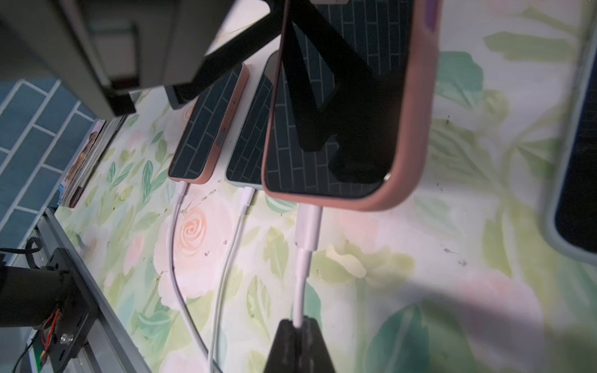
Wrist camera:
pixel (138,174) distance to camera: 34cm
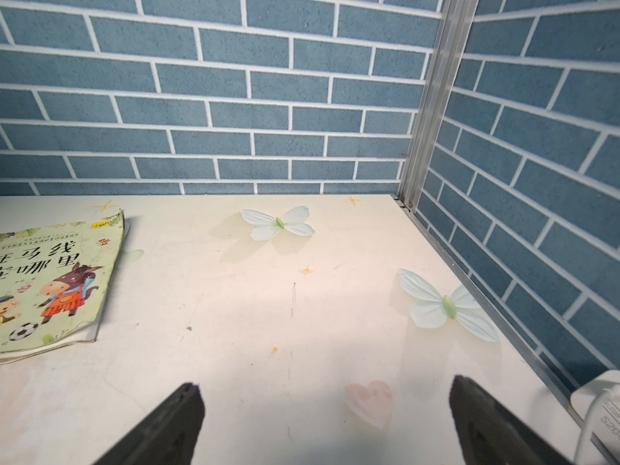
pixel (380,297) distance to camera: 29cm
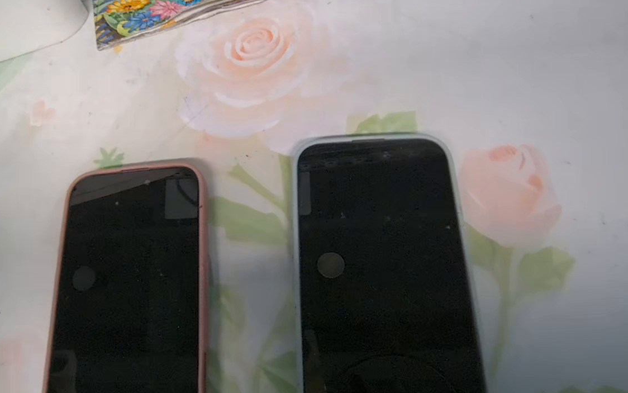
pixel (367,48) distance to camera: 23cm
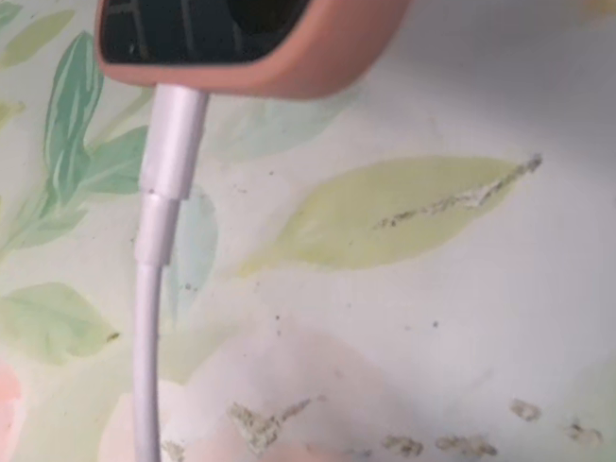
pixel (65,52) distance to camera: 22cm
